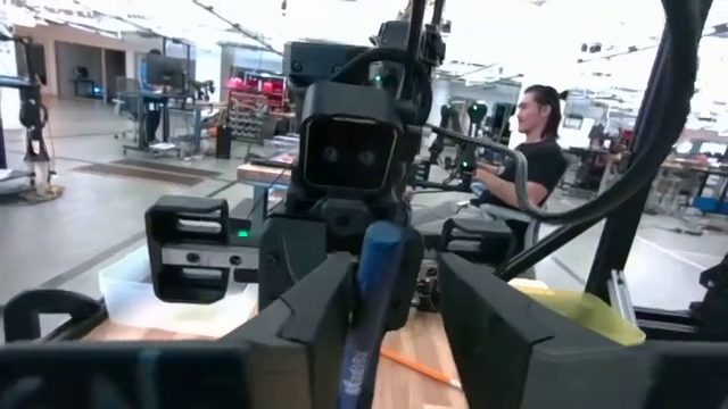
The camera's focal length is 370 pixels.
**The spot at pixel (63, 284) closer than the spot at pixel (536, 18)? (yes/no)**
yes

**How far is the spot at pixel (635, 89) from the spot at pixel (63, 284)?**
5.91 m

**Can you see whether the spot at pixel (635, 89) or the spot at pixel (620, 291) is farther from the camera?**
the spot at pixel (635, 89)

**How far away from the viewer does the spot at pixel (237, 47) sit?**
4.70 m

**Verify: the spot at pixel (617, 322) has smaller depth from the camera than the spot at pixel (197, 119). (yes/no)**
yes

